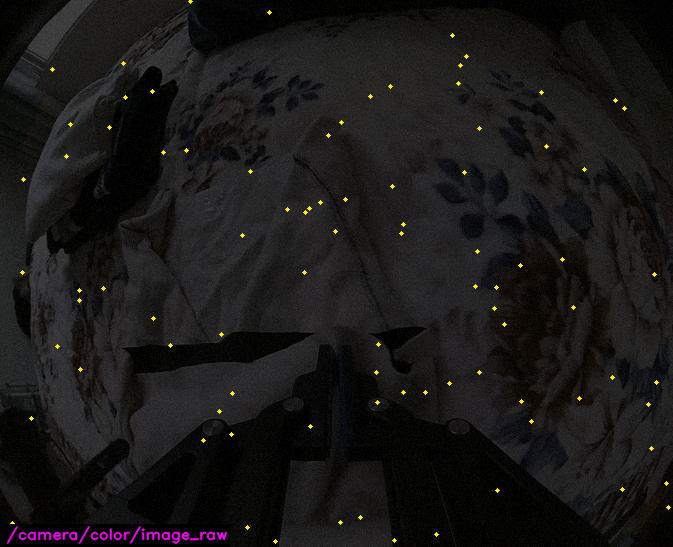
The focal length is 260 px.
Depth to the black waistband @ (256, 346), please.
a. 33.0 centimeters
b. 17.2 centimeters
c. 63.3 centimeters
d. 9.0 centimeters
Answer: b. 17.2 centimeters
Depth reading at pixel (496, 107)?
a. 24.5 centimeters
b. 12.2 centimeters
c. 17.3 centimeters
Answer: c. 17.3 centimeters
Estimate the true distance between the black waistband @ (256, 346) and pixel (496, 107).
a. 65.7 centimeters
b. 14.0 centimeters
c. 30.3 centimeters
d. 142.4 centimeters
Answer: c. 30.3 centimeters
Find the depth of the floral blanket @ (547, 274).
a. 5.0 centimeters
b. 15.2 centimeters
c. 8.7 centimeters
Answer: b. 15.2 centimeters
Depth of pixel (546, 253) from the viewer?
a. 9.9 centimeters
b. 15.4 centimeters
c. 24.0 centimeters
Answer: b. 15.4 centimeters
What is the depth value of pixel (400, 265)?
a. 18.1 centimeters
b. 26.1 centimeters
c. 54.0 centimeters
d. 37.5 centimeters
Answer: a. 18.1 centimeters
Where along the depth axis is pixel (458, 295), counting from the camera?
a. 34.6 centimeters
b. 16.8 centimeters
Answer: b. 16.8 centimeters
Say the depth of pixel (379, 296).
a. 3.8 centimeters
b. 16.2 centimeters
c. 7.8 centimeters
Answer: b. 16.2 centimeters
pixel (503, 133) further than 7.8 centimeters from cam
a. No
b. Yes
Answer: b. Yes
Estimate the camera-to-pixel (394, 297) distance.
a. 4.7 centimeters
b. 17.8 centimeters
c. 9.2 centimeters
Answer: b. 17.8 centimeters
